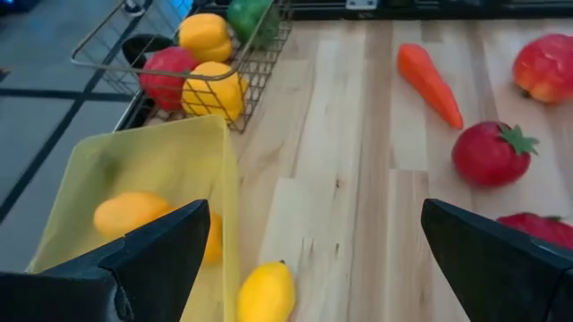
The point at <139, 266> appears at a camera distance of 6.6 cm.
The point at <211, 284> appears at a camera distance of 30.4 cm.
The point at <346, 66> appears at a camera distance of 44.7 cm.
